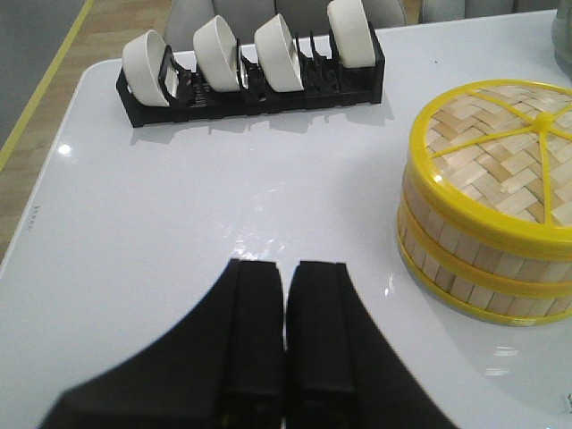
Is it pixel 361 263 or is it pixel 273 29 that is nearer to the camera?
pixel 361 263

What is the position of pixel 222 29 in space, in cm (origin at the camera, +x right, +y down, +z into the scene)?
(-9.9, -25.7, 68.6)

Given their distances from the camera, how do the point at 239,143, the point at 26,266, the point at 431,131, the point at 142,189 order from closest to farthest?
the point at 431,131 → the point at 26,266 → the point at 142,189 → the point at 239,143

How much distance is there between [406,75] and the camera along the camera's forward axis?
74.5 centimetres

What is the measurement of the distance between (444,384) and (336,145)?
34.9 cm

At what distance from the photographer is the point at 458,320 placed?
0.450 m

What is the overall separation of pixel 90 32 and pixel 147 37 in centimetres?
235.5

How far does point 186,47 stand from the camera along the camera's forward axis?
87.2 centimetres

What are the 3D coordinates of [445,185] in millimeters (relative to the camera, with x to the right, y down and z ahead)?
(140, -8, 388)

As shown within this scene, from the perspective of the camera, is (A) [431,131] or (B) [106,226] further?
(B) [106,226]

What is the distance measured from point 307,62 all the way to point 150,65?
10.10 inches

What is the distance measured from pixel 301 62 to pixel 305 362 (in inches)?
27.53

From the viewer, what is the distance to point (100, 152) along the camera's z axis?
67.6 cm

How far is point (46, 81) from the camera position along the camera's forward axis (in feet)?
7.601

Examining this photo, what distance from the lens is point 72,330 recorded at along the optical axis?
0.480 metres

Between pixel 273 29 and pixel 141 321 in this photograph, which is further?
pixel 273 29

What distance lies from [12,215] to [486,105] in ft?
5.750

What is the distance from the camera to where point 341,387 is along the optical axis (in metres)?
0.072

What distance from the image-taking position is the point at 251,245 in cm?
53.4

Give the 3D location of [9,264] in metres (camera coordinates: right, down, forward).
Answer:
(-0.343, 0.087, 0.546)

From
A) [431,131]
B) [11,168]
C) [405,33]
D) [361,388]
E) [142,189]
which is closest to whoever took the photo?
[361,388]

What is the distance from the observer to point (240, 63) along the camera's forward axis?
2.337 ft

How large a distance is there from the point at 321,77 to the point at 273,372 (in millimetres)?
680
